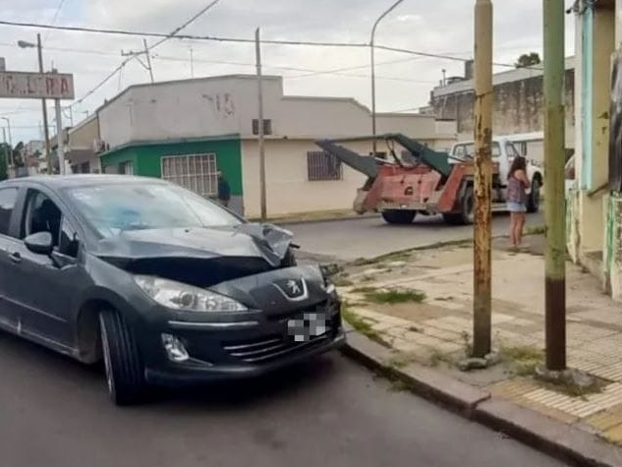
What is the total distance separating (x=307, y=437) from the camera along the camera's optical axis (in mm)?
3960

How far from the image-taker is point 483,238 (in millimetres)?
4818

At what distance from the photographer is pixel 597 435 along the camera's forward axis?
3.66 metres

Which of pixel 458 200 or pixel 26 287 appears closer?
pixel 26 287

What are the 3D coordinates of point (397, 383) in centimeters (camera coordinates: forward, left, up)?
(483, -62, -109)

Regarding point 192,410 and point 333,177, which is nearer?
point 192,410

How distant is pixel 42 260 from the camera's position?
509 centimetres

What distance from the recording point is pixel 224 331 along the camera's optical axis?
4.19 metres

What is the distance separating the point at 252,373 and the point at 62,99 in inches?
901

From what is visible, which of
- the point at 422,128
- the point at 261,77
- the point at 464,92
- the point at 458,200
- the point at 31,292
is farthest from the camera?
the point at 464,92

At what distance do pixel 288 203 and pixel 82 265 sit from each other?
19.9 m

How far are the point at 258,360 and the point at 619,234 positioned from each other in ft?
13.3

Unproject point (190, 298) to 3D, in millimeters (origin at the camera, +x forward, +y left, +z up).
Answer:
(4240, 781, -419)

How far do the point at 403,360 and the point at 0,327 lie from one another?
351 cm

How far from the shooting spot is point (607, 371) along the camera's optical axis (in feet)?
15.3

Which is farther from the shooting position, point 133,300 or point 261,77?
point 261,77

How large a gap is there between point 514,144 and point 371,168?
458cm

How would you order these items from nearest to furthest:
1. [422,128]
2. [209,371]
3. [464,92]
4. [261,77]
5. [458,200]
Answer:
[209,371] < [458,200] < [261,77] < [422,128] < [464,92]

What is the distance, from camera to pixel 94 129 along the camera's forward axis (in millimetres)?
32591

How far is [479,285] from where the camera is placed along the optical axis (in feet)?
16.1

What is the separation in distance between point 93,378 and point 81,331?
54 cm

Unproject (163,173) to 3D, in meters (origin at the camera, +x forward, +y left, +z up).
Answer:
(24.23, 5.46, 2.22)

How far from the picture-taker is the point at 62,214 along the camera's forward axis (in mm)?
5124
